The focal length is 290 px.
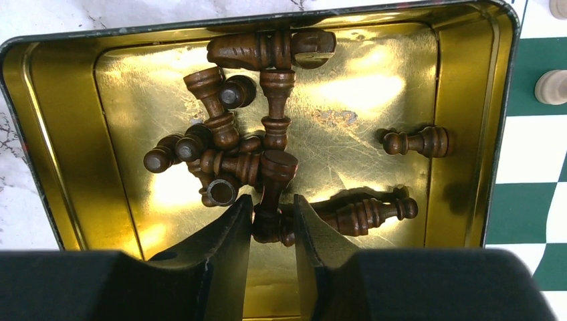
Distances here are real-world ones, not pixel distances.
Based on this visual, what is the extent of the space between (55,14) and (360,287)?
0.598 ft

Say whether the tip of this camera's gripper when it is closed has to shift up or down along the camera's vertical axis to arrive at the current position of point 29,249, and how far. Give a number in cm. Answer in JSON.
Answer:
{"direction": "down", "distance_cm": 3.5}

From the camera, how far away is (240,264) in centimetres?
10.9

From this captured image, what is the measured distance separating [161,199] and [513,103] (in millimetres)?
195

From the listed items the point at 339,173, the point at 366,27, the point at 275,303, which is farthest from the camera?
the point at 275,303

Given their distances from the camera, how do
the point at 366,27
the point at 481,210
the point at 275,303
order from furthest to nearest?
the point at 275,303 > the point at 366,27 > the point at 481,210

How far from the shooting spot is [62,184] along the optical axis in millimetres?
118

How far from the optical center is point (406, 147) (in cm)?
13.9

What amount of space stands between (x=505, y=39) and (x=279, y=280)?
0.161 meters

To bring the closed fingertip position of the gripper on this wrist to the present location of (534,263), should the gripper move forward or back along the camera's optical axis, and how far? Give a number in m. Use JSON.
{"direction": "forward", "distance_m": 0.024}

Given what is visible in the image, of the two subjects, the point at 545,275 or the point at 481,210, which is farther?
the point at 545,275

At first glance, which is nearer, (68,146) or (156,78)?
(68,146)

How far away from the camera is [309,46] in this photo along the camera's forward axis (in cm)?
10.3

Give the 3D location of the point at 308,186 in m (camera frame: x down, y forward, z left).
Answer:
(0.013, 0.161, -0.012)

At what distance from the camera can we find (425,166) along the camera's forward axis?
6.11 inches

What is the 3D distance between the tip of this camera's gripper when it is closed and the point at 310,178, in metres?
0.025

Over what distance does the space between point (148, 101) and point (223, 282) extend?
0.108m

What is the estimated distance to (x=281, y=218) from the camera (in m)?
0.143

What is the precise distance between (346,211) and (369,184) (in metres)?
0.021

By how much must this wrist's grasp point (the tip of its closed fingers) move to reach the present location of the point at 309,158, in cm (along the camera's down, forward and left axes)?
(-2.2, 0.7, -2.0)

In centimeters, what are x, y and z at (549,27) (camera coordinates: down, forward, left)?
(-6.4, 13.5, -12.3)

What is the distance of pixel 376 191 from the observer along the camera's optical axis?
6.33 inches

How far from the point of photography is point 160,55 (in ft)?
0.464

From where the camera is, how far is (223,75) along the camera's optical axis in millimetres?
141

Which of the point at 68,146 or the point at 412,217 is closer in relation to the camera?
the point at 68,146

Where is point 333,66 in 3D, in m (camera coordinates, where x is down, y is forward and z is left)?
(-0.048, 0.141, -0.023)

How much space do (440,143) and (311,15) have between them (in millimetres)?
87
